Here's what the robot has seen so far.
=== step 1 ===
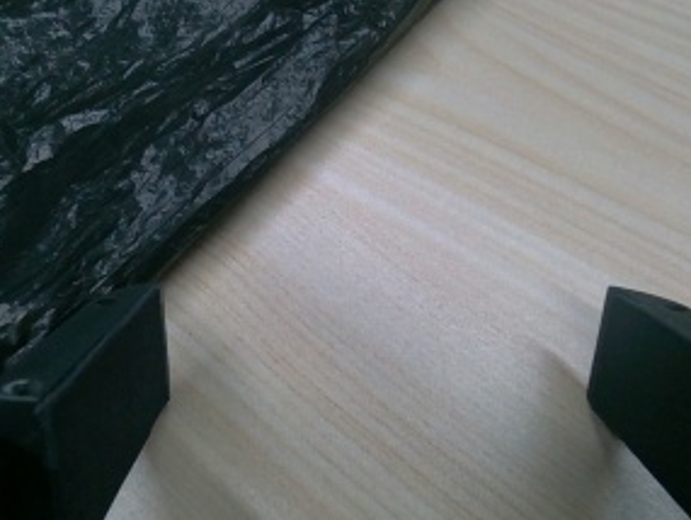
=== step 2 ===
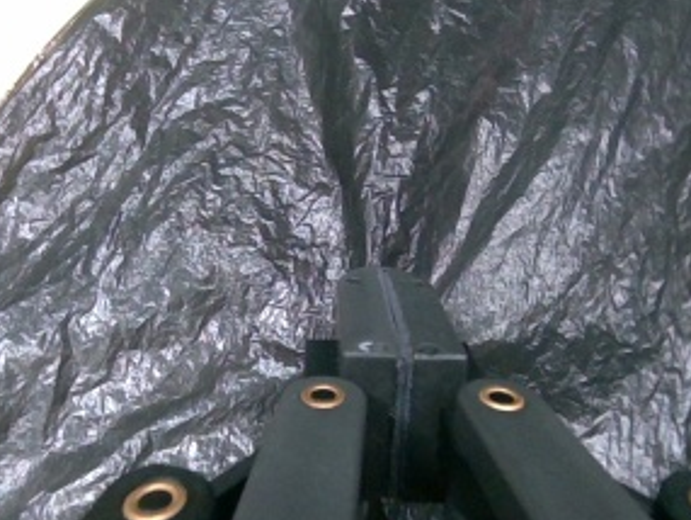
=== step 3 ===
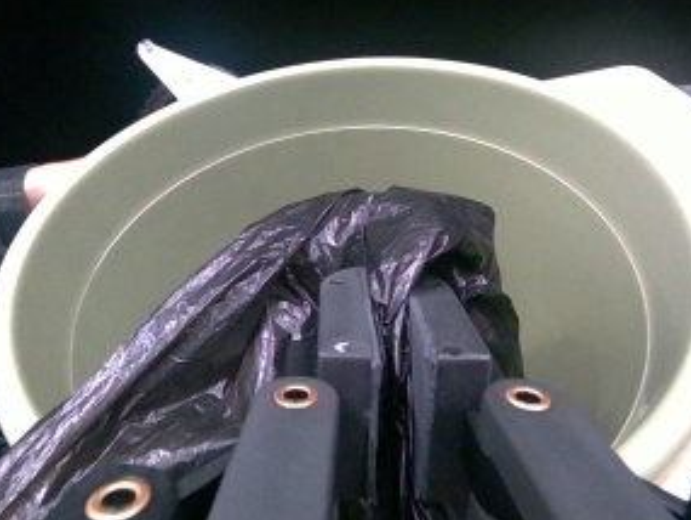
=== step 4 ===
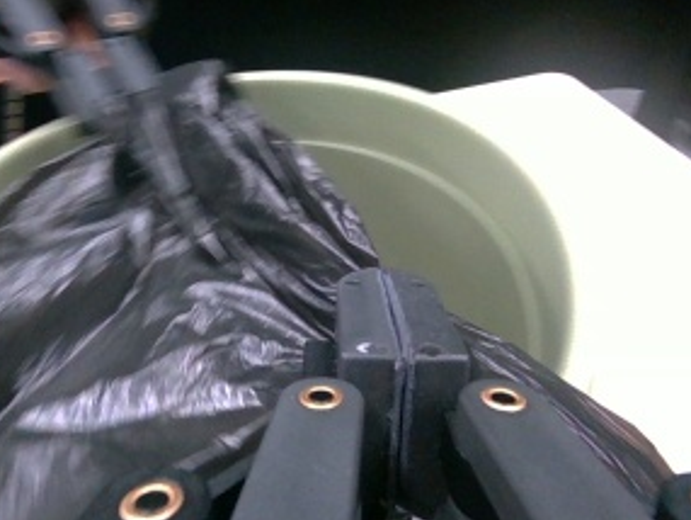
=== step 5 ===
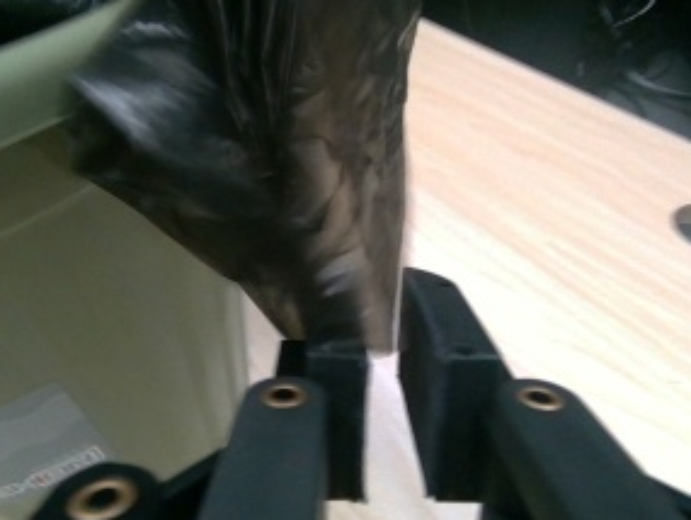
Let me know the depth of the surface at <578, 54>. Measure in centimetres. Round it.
Approximately 162 cm.
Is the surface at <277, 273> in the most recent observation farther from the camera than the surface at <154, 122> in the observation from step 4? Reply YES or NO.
NO.
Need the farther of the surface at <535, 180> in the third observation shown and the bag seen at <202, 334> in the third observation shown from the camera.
The surface at <535, 180> in the third observation shown.
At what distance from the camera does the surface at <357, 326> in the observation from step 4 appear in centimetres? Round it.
Approximately 8 cm.
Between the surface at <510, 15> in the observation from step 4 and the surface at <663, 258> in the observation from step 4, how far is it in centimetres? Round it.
Approximately 111 cm.
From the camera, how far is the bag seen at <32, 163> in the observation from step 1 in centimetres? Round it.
Approximately 11 cm.
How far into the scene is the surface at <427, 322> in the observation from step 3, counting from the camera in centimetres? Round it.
Approximately 8 cm.
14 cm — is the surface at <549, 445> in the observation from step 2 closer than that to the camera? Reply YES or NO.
YES.
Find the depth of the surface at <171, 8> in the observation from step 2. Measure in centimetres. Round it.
Approximately 17 cm.
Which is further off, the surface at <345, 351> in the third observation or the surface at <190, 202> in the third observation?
The surface at <190, 202> in the third observation.
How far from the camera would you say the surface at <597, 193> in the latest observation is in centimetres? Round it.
Approximately 37 cm.
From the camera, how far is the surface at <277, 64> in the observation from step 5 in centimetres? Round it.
Approximately 7 cm.
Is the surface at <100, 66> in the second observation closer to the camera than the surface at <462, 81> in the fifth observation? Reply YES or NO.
YES.
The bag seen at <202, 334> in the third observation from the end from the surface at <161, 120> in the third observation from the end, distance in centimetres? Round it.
Approximately 14 cm.
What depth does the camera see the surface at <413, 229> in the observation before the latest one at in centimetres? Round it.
Approximately 24 cm.
